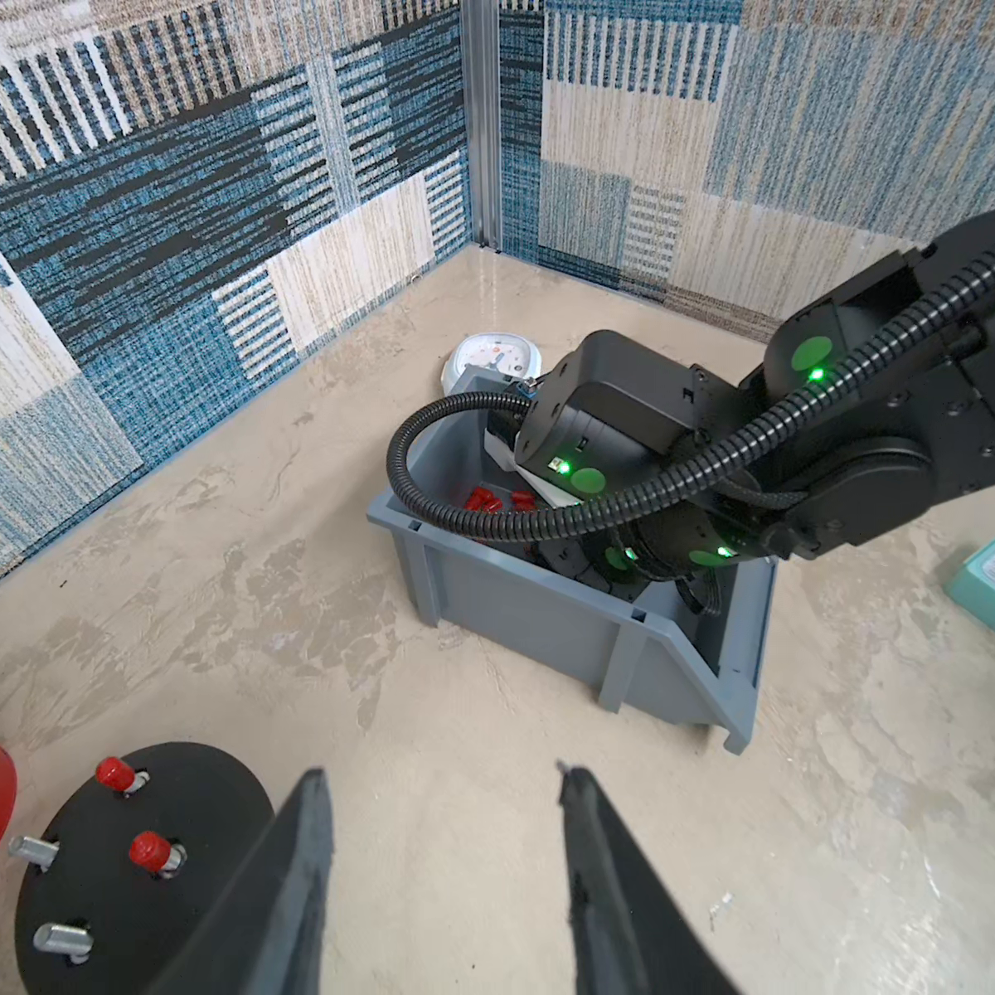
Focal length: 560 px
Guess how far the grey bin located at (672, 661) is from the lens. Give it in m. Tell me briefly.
Close to 0.293 m.
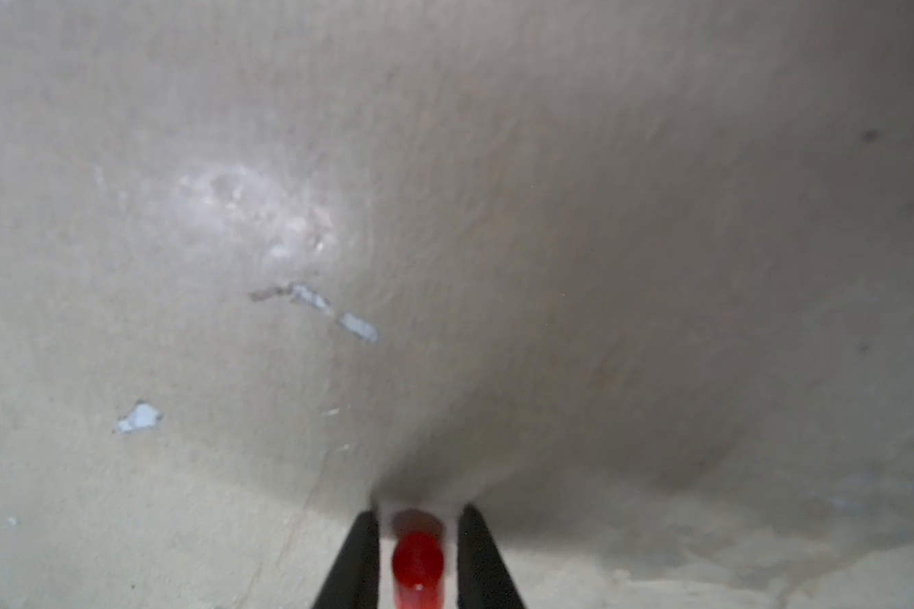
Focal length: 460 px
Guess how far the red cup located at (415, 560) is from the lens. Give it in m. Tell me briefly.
Close to 0.093 m.
